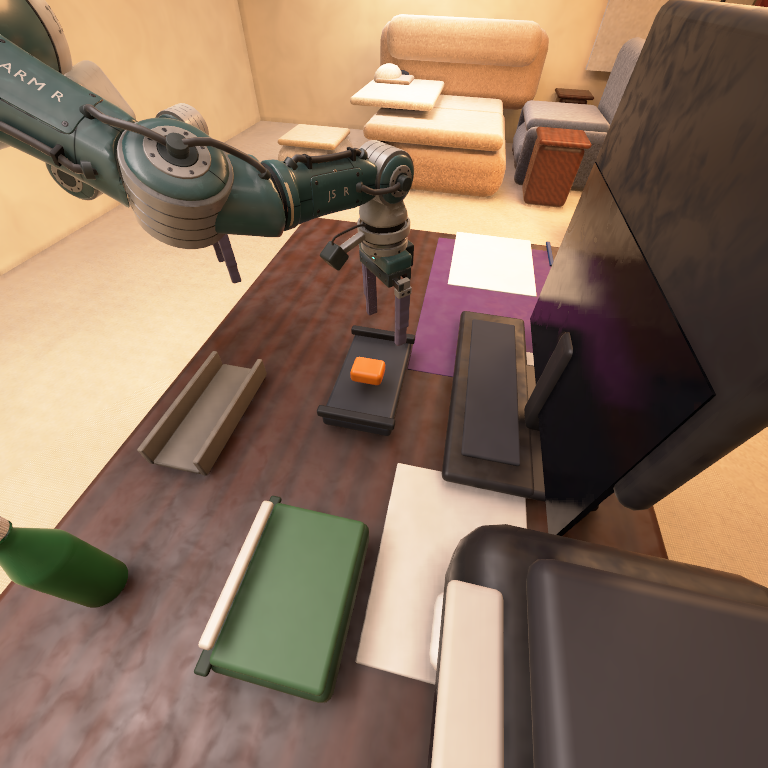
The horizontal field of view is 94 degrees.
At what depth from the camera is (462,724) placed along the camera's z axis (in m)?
0.260

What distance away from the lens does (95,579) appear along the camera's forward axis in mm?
407

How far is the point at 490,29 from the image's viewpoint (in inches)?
127.14

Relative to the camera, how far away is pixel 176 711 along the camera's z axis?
381 millimetres

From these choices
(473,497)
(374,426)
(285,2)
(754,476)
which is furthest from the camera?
(285,2)

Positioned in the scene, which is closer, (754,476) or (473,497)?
(473,497)

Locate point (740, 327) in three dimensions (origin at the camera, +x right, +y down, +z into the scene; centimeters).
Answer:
(21.5, -3.4, 21.7)

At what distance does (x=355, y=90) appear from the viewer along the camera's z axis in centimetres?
419.6

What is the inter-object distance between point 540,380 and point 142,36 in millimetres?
4198

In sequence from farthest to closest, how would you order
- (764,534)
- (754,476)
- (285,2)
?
1. (285,2)
2. (754,476)
3. (764,534)

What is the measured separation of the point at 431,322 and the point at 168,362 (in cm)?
151.5

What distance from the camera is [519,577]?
1.090 ft

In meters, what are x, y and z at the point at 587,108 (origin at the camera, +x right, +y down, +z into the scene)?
(1.905, -2.579, 3.365)

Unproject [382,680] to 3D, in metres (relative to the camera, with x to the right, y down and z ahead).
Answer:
(-0.002, 0.331, 0.401)

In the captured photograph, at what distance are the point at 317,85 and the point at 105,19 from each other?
2254 mm

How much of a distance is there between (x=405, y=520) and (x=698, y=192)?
1.535ft

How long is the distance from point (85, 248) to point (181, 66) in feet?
7.025

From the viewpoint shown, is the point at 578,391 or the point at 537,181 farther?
the point at 537,181

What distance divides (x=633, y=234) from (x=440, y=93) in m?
4.029

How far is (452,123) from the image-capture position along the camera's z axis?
2.988 metres

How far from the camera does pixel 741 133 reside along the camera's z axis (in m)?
0.244

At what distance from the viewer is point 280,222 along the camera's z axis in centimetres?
33.9
